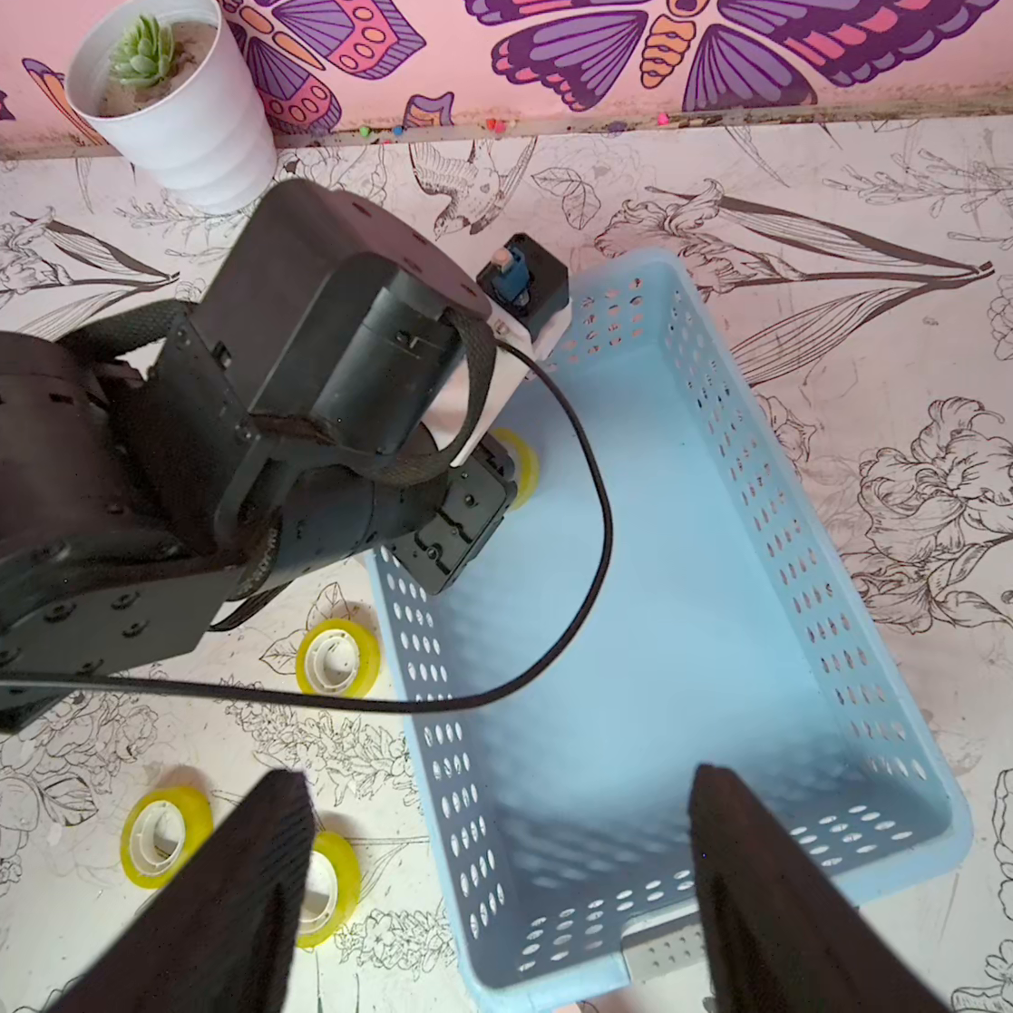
the white ribbed pot grasp width (mm) = 113
